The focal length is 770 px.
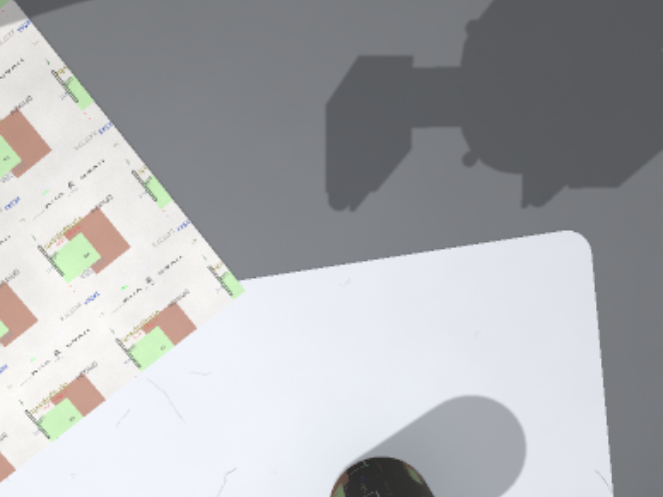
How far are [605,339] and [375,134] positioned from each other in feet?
0.517

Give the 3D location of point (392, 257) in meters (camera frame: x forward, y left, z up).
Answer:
(0.386, -0.030, -0.004)

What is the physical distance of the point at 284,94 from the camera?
1.234 ft

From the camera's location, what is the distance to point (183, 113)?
0.372m

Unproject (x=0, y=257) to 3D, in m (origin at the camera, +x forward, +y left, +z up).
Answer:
(0.366, 0.161, -0.004)

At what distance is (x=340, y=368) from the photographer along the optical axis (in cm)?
38.7

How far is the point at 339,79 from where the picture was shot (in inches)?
14.89

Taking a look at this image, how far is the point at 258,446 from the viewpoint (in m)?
0.386

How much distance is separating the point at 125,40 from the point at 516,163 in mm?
198

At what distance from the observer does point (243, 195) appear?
1.237 ft

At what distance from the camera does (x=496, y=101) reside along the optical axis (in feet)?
1.269

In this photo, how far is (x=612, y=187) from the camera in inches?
15.57

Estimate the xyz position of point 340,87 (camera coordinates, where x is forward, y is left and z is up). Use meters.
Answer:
(0.379, -0.004, 0.077)

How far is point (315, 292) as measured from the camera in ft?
1.257
